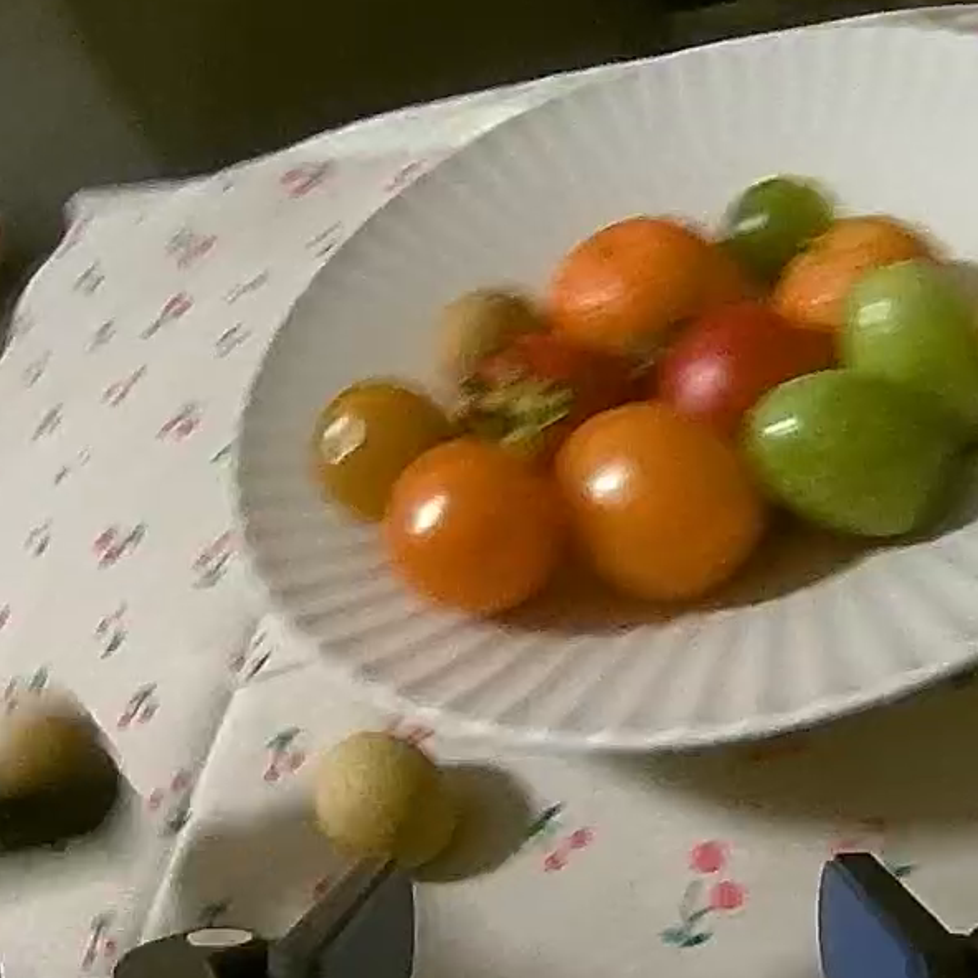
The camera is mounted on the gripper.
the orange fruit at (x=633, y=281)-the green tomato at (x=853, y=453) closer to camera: the green tomato
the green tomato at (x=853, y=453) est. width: 3.5cm
